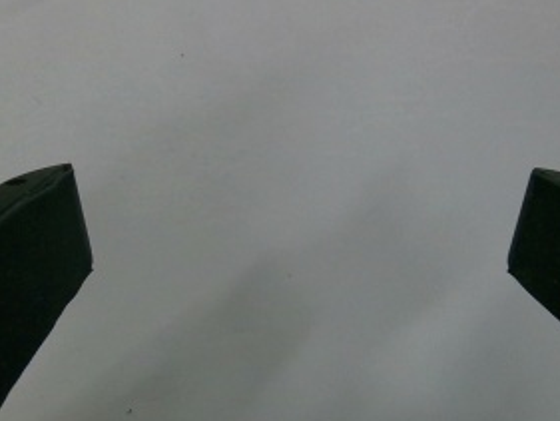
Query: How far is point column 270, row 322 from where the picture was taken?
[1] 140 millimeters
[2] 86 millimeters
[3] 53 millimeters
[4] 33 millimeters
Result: [1]
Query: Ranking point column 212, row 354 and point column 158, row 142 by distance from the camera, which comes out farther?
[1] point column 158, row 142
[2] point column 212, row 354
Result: [1]
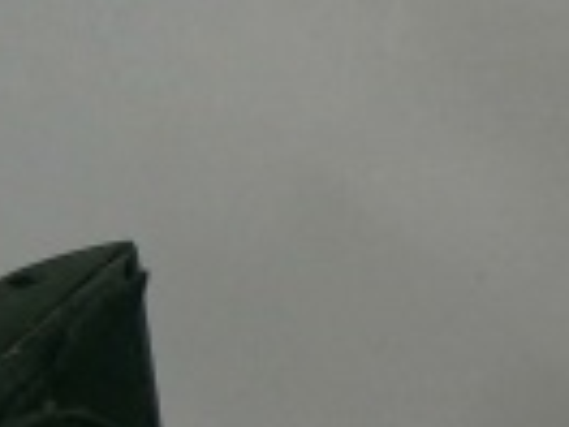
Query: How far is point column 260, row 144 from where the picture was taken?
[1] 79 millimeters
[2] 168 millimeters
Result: [2]
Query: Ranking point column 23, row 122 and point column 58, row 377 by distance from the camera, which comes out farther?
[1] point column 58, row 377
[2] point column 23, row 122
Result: [2]
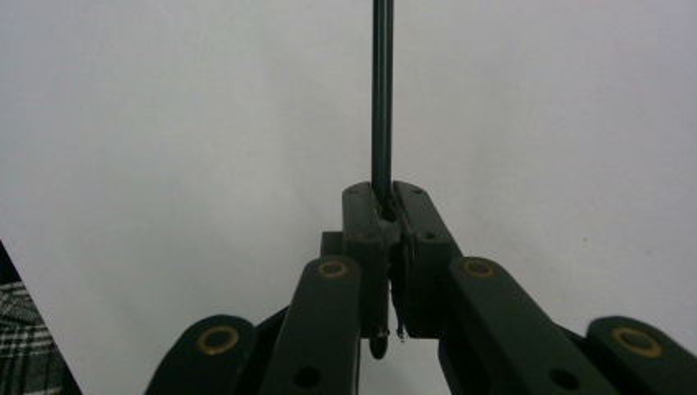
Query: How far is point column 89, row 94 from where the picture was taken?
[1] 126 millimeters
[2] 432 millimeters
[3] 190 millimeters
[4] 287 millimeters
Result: [3]
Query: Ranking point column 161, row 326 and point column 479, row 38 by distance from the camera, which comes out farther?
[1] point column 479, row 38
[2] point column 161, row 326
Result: [1]
